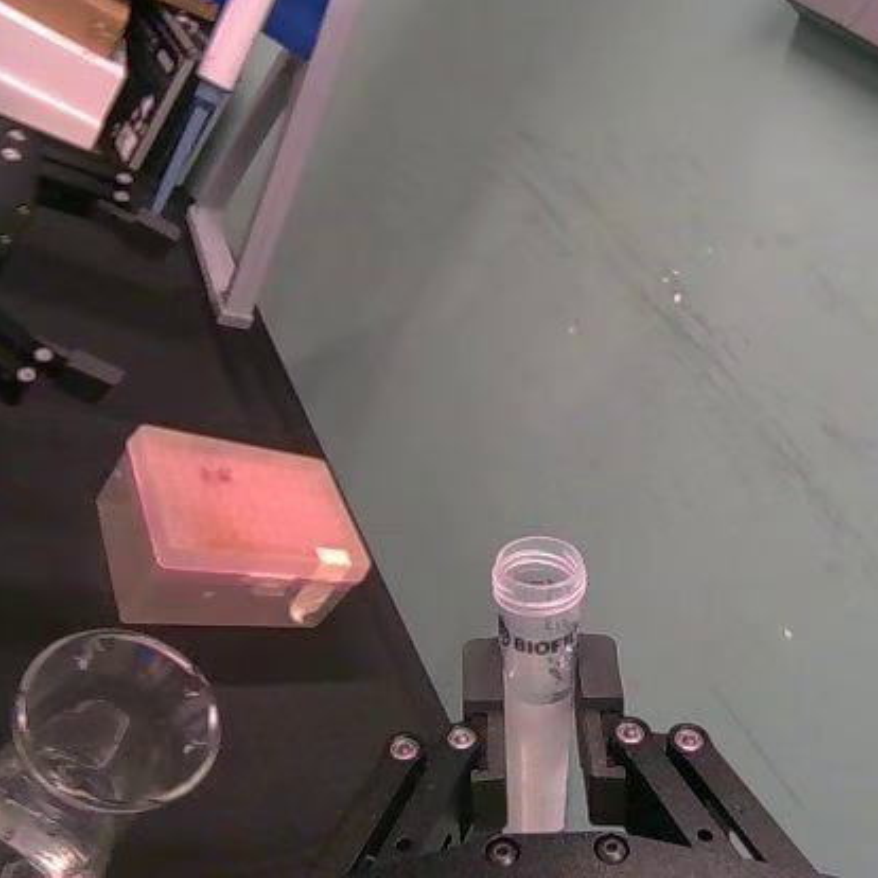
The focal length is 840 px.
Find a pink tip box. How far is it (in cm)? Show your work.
Pixel: (230, 533)
Edges: (102, 523), (356, 530)
Apparent size = sqrt((356 - 102)^2 + (530 - 523)^2) = 254 px
Physical size: about 12.7 cm
Depth = focal length * physical size / apparent size = 840 * 12.7 / 254 = 42.0 cm
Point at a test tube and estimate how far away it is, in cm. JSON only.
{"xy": [539, 571], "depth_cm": 14.7}
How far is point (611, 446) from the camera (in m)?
0.861
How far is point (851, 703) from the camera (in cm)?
66.3
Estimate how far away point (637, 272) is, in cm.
88.2
